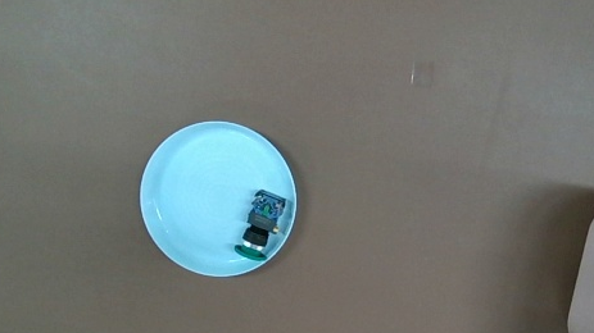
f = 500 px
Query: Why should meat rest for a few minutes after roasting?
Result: Resting helps the meat hold on to its juices when it is cut.
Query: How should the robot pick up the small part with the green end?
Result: Grip it gently around its dark body and lift it straight up.
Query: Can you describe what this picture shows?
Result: A round, pale blue plate sits on a brown surface, with a small black electrical part with a green end resting near its lower right edge.
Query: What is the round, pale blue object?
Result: A plate
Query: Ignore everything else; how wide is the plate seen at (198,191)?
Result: roughly 18.7cm
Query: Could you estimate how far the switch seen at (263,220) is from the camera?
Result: That's 57.3cm.
